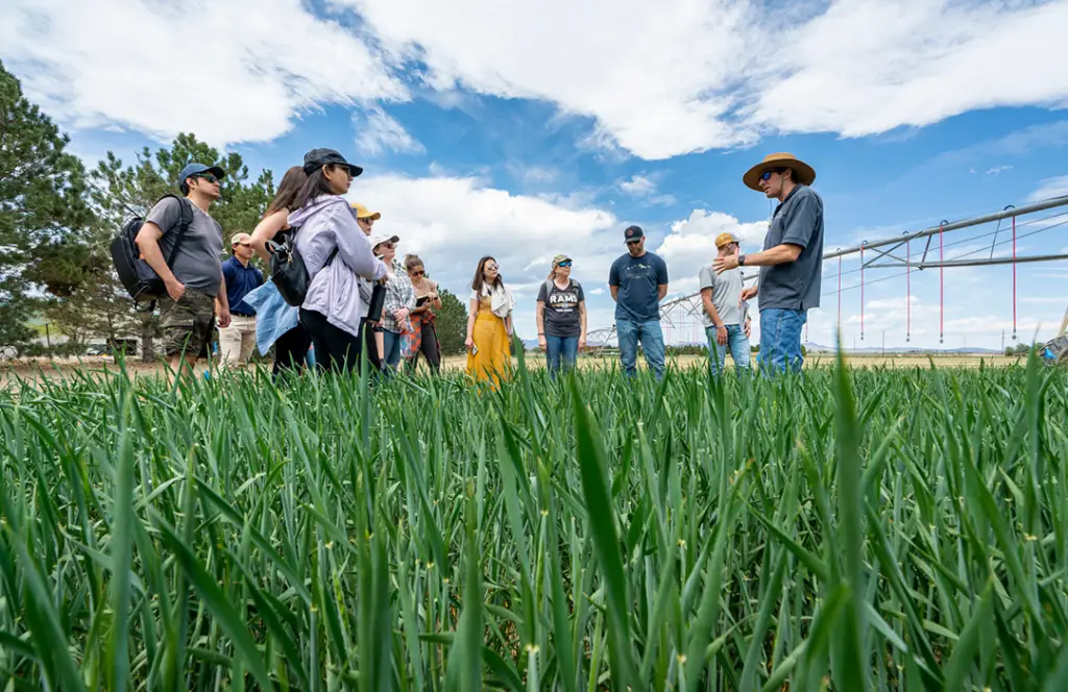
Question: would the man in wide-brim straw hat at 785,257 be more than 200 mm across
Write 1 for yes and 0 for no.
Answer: 1

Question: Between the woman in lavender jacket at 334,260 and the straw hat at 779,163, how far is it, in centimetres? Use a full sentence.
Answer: The straight-line distance between the straw hat at 779,163 and the woman in lavender jacket at 334,260 is 250.8 cm.

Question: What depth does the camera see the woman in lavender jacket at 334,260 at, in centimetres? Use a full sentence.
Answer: Seen from the camera, the woman in lavender jacket at 334,260 lies at a depth of 323.2 cm.

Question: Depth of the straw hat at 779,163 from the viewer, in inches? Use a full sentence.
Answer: The straw hat at 779,163 is at a depth of 152.4 in.

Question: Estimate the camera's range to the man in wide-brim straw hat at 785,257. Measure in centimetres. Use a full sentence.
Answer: The man in wide-brim straw hat at 785,257 sits 353.2 cm from the camera.

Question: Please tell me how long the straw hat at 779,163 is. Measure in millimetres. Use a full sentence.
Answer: The maximum extent of the straw hat at 779,163 is roughly 405 mm.

